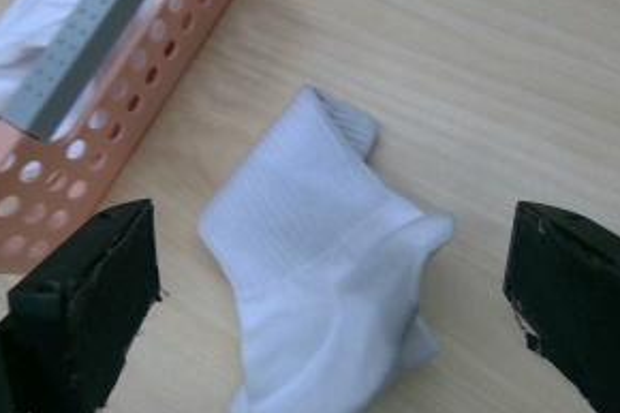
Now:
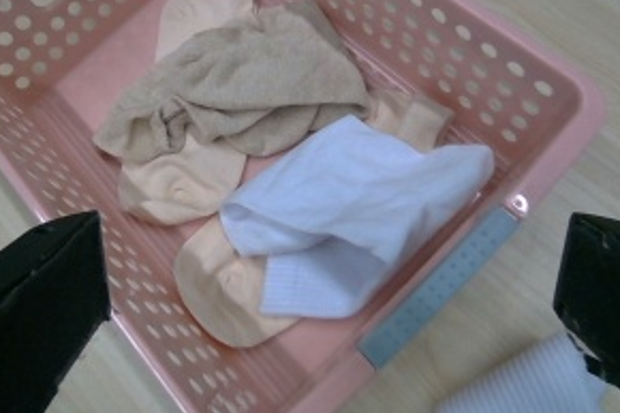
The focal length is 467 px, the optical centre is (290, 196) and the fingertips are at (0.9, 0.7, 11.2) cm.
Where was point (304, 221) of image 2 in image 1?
[11, 51]
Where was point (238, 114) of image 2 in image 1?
out of view
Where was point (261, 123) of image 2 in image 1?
out of view
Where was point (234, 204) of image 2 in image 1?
out of view
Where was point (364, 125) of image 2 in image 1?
out of view
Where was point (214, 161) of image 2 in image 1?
out of view
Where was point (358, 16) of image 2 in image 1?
out of view
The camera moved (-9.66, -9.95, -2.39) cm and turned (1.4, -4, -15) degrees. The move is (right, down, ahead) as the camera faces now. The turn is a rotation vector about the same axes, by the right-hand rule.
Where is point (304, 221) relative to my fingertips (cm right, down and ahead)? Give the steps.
Same point in image 1: (11, 51)
Lens distortion: small
Corrected for the turn = (11, 51) rotated by (-1.4, 4, 15) degrees = (98, 8)
Parallax in y = 8 − 221 = -213 px
Pixels from centre = 8 − 196 = -188 px
Depth = (focal length × move down − pixels from centre × move ahead) ÷ parallax = (467 × (-9.95) − (-188) × (-2.39)) ÷ (-213) = (-4646.65 − 449.32) ÷ (-213) = -5095.97 ÷ (-213) = 23.9 cm
Right of the camera = (x − centre x) × depth ÷ focal length = (304 − 290) × 23.9 ÷ 467 = 0.7 cm
Down from the camera = (y − centre y) × depth ÷ focal length = (221 − 196) × 23.9 ÷ 467 = 1.3 cm
From the fingertips = (right, down, depth) − fingertips = (0.7, 1.3, 23.9) − (0.9, 0.7, 11.2) = (-0.2, 0.6, 12.7) cm
Between the fingers? no
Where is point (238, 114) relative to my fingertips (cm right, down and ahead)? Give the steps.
Same point in image 1: out of view, so can't triangulate
Estimated depth ≈ 27.9 cm
Right of the camera = (x − centre x) × depth ÷ focal length = (238 − 290) × 27.9 ÷ 467 = -3.1 cm
Down from the camera = (y − centre y) × depth ÷ focal length = (114 − 196) × 27.9 ÷ 467 = -4.9 cm
From the fingertips = (right, down, depth) − fingertips = (-3.1, -4.9, 27.9) − (0.9, 0.7, 11.2) = (-4.0, -5.6, 16.7) cm
Between the fingers? no
